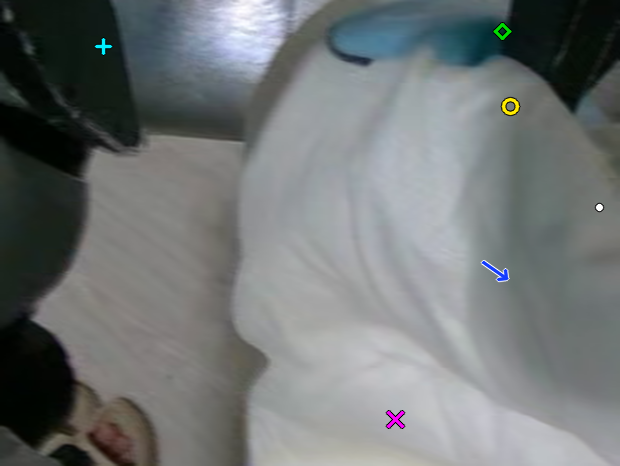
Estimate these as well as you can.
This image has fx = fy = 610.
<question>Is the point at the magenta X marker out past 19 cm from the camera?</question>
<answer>no</answer>
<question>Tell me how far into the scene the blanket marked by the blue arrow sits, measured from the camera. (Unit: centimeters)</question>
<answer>7.6 cm or so.</answer>
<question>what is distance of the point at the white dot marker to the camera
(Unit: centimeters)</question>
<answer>It's about 6.9 cm away.</answer>
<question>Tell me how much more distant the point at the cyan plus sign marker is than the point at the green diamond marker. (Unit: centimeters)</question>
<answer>Roughly 2.0 cm farther from the camera.</answer>
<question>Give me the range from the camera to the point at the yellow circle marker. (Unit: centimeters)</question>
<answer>7.5 cm.</answer>
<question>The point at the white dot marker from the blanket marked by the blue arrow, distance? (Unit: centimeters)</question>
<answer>About 1.5 cm apart.</answer>
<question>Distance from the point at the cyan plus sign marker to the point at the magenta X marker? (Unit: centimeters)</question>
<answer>~9.2 cm</answer>
